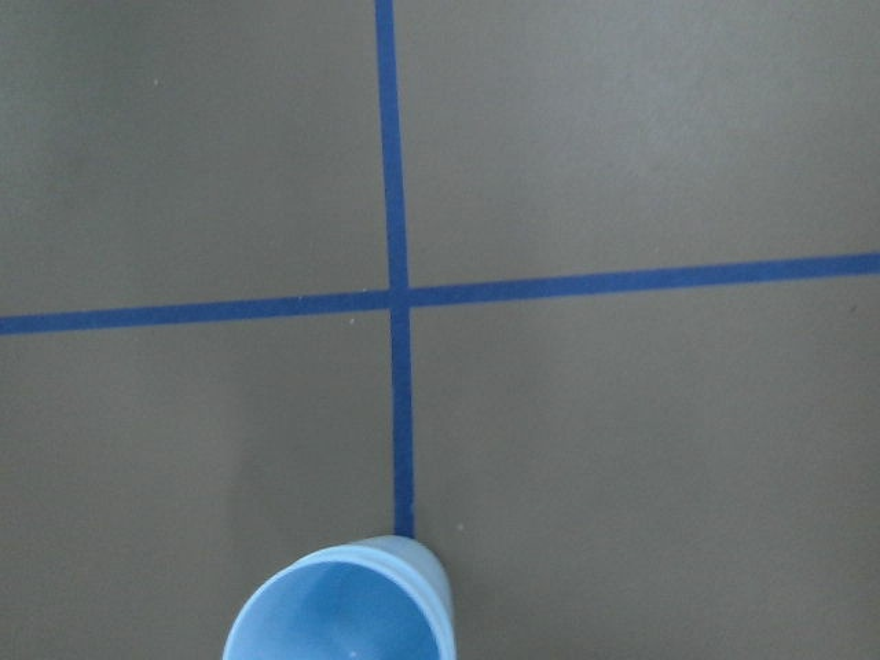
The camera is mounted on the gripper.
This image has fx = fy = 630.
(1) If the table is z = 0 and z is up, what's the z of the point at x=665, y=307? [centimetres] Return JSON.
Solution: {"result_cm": 0.0}
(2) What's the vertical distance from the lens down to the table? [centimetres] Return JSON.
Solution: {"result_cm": 31.1}
